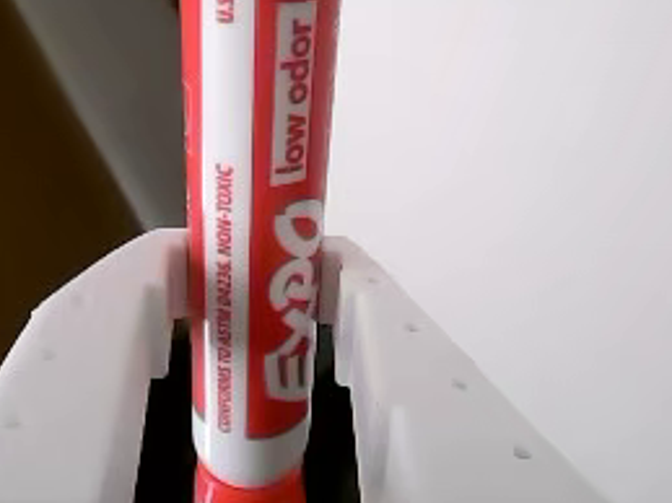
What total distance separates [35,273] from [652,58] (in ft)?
1.894

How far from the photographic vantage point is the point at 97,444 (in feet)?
0.302

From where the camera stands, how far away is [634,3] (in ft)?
1.001

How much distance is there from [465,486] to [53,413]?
0.142ft

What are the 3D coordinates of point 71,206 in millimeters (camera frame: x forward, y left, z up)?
(770, 230, 38)

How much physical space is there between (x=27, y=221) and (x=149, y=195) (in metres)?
0.110

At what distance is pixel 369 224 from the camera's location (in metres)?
0.489

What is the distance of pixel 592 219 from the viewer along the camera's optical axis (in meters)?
0.380

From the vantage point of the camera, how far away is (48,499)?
84mm

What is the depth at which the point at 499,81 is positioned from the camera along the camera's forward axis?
14.42 inches

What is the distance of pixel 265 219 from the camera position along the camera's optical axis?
130mm

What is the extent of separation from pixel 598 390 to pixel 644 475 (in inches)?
1.97

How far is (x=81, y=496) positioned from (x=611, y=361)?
1.229 ft

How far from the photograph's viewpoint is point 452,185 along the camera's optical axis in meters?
0.426

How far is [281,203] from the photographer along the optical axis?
0.423 feet

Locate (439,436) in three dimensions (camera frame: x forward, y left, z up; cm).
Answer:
(9.7, -1.1, -1.9)

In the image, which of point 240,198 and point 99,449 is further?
point 240,198

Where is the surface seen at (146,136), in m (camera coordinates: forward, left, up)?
(0.781, 0.167, 0.101)

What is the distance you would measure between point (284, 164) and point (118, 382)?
0.039m
